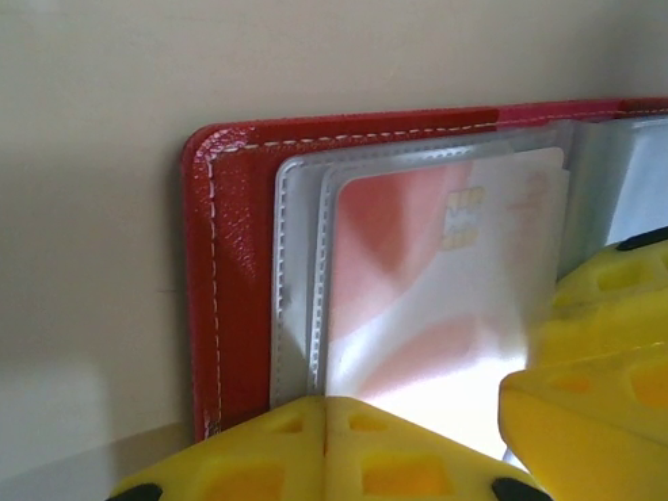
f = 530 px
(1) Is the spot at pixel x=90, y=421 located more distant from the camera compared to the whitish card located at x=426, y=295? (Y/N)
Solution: N
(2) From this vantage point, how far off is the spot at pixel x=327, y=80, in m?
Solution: 0.078m
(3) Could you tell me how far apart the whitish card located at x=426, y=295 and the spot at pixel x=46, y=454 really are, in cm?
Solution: 6.6cm
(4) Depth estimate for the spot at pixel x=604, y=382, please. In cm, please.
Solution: 8.8cm
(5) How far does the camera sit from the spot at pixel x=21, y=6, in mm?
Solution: 54mm
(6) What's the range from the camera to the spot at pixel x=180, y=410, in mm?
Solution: 87mm
